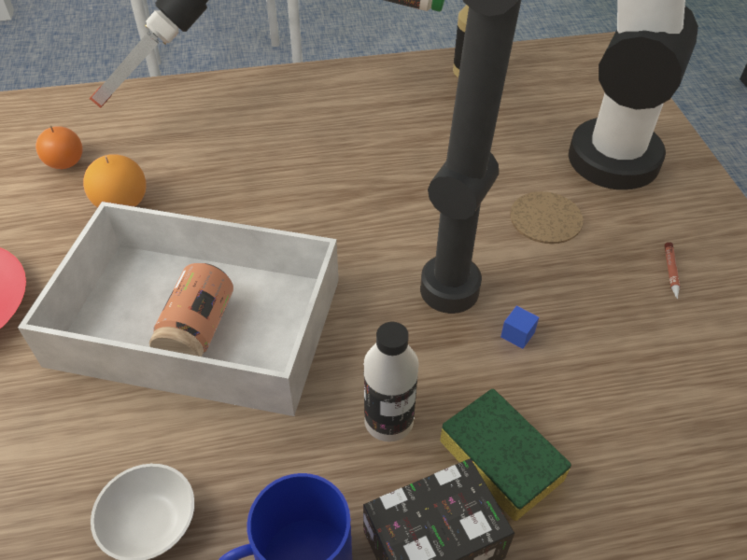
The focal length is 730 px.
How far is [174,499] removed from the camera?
2.385 ft

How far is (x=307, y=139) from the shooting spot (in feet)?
3.64

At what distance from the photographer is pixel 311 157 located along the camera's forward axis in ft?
3.55

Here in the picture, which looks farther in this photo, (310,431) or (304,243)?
(304,243)

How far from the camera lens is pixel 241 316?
0.88 meters

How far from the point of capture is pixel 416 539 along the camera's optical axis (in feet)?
2.12

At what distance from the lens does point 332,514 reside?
2.253 feet

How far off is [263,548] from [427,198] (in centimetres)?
52.9

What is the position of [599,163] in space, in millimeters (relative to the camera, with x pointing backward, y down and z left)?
(-1021, -162, -315)

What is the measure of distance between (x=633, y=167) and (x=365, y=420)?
1.753ft

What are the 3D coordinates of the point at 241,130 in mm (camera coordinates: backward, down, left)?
(-1122, -230, 203)

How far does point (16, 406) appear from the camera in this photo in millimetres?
803

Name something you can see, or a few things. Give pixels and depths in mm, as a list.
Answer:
- bottle (390, 384): 694 mm
- bowl (142, 512): 721 mm

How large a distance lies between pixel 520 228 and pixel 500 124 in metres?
0.23

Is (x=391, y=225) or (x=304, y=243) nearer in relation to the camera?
(x=304, y=243)

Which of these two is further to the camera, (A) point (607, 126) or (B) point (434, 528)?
(A) point (607, 126)

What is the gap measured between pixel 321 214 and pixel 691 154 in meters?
0.56

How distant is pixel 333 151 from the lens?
1090mm
